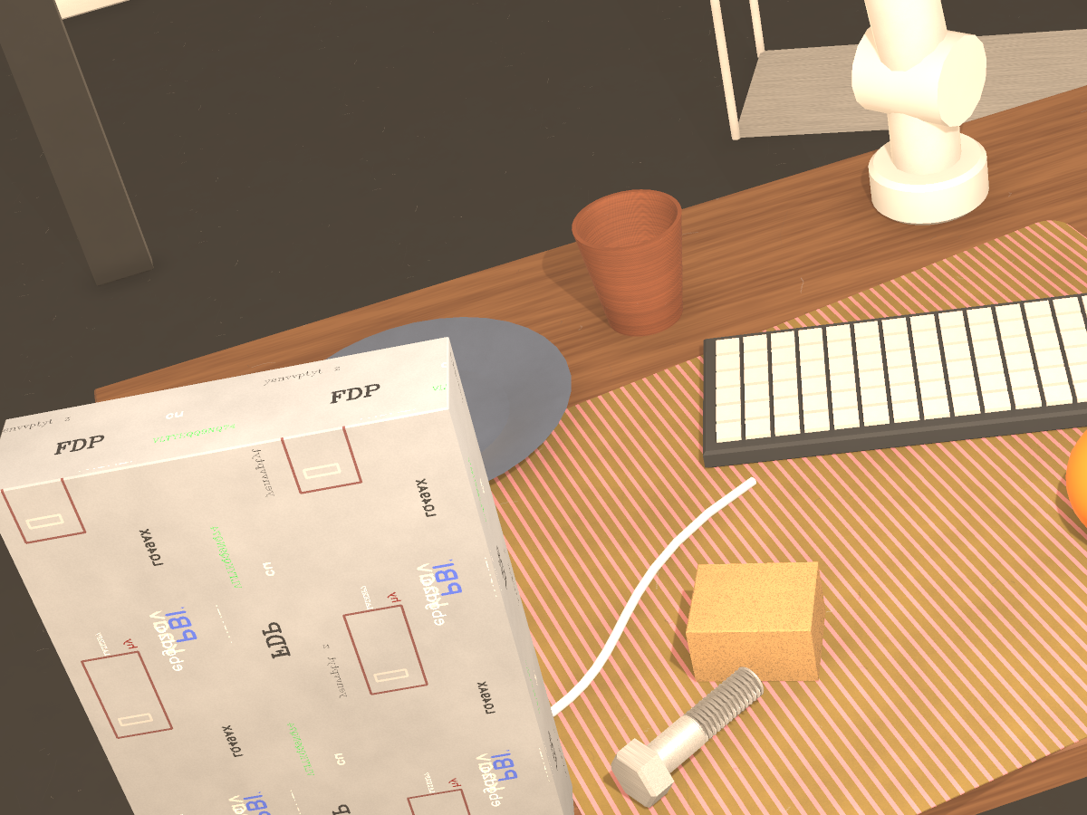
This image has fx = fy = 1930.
1. how far away is the box at [756, 621] from the camera in this shot
A: 19.7 inches
B: 42.4 inches
B
2. How far does the cup at [636, 271] lie from the point of view of this shot?
A: 30.9 inches
B: 53.2 inches
C: 18.0 inches
B
3. What distance separates the keyboard at [896, 381] from point [1028, 232]?
A: 18.0 inches
B: 8.4 inches
C: 38.7 inches
B
4. What is the distance between the camera and the bolt at [682, 738]?
A: 41.0 inches
B: 12.3 inches
C: 27.4 inches
D: 18.4 inches
A
5. dist the bolt at [682, 738] to the box at [756, 621]?
A: 3.2 inches
B: 1.6 inches
C: 0.8 inches
A
